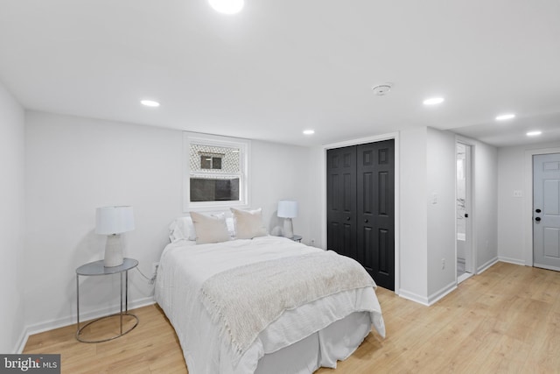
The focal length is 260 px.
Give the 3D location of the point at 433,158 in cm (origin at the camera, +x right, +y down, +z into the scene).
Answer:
(200, -36, 333)

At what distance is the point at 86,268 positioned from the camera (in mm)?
2586

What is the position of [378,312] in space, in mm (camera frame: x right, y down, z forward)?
(913, 1160, 2371)

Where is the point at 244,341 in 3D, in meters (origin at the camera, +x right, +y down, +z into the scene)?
(-0.23, 0.98, 1.63)

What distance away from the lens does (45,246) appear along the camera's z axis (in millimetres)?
2635

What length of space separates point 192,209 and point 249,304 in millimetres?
2139

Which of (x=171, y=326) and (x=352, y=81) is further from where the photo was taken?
(x=171, y=326)

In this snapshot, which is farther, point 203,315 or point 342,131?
point 342,131

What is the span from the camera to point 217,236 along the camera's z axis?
3205 millimetres

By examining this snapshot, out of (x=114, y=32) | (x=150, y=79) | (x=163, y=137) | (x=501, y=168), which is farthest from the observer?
(x=501, y=168)

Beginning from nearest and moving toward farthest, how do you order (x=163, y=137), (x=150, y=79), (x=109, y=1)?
1. (x=109, y=1)
2. (x=150, y=79)
3. (x=163, y=137)

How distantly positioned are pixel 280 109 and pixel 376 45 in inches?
50.6

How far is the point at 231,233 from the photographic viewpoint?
3531mm

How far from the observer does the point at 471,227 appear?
429 centimetres

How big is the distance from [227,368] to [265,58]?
6.39 ft

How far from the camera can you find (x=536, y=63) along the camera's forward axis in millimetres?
1577

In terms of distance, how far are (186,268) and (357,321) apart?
1.68 m

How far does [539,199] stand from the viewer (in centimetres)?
452

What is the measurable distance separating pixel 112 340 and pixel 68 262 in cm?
98

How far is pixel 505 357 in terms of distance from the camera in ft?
7.28

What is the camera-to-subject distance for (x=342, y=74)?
1.75m

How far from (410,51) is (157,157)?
300 cm

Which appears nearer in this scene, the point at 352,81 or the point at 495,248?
the point at 352,81
